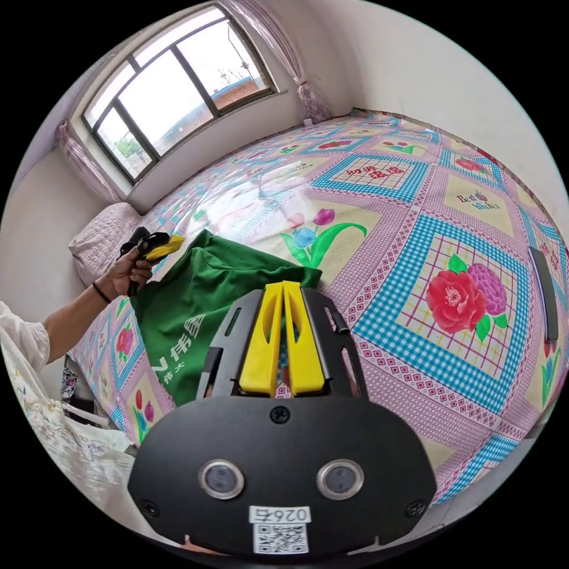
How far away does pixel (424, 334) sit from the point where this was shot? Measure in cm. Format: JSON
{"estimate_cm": 16.5}
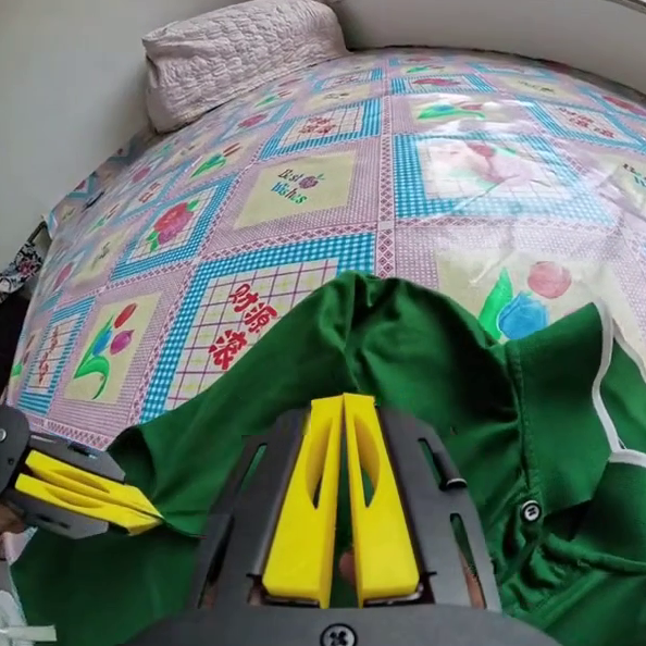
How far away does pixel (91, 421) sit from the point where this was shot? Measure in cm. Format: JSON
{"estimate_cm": 35.0}
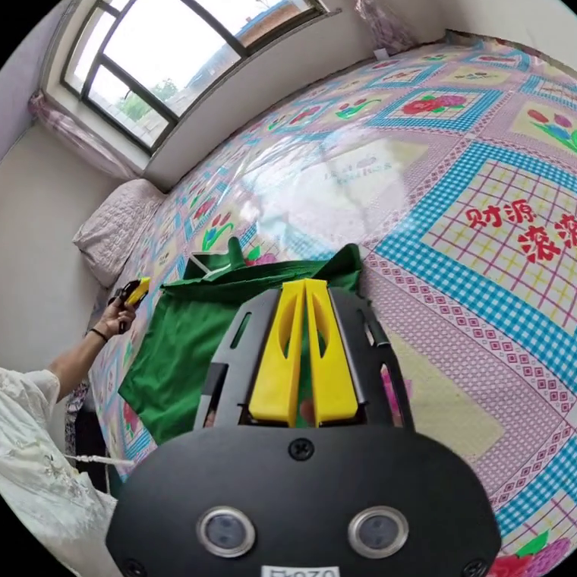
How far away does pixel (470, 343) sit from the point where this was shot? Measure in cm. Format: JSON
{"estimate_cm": 15.2}
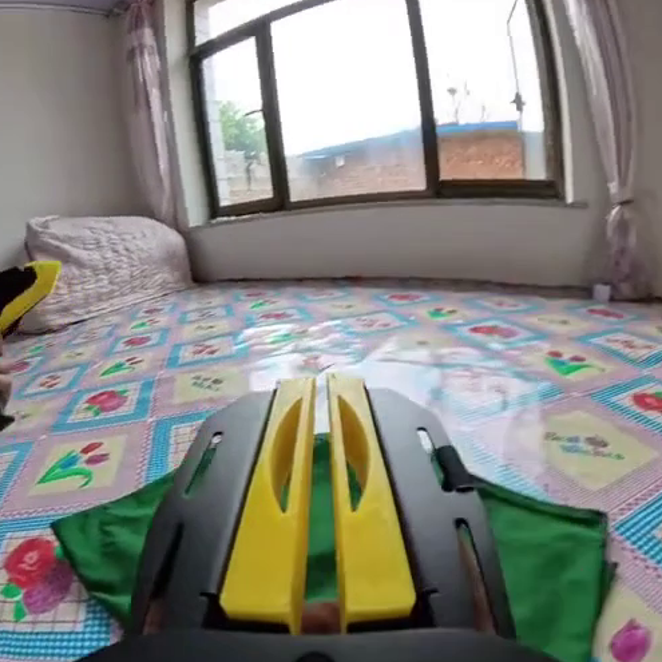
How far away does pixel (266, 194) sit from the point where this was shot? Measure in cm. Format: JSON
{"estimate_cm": 253.7}
